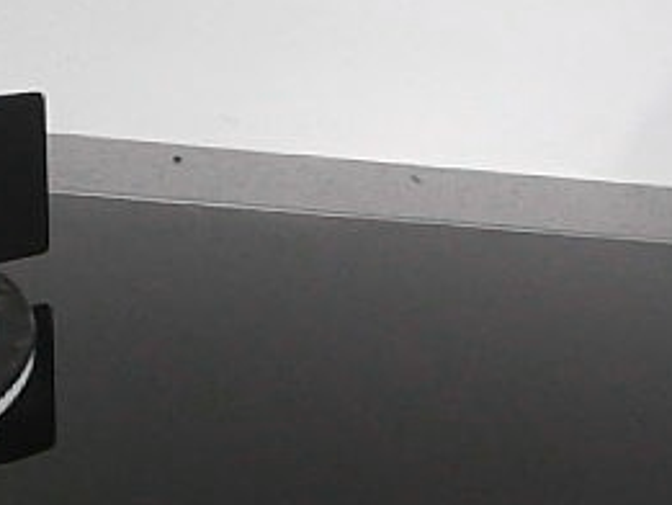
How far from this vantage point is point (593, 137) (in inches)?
22.03

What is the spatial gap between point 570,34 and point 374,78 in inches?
3.43

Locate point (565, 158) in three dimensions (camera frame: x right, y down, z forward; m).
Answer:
(0.103, -0.043, 0.564)

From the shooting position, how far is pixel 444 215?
50.7cm

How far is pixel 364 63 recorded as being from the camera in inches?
21.85

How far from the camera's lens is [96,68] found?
56.4cm

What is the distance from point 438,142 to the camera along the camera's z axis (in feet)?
1.855

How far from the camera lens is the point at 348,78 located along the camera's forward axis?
1.830 ft

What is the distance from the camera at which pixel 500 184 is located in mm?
552

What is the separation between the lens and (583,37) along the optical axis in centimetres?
54.4

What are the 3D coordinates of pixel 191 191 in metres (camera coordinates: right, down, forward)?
(-0.056, -0.024, 0.515)

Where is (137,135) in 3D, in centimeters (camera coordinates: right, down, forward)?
(-8.5, -5.1, 57.4)

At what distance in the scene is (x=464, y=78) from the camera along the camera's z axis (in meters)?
0.554
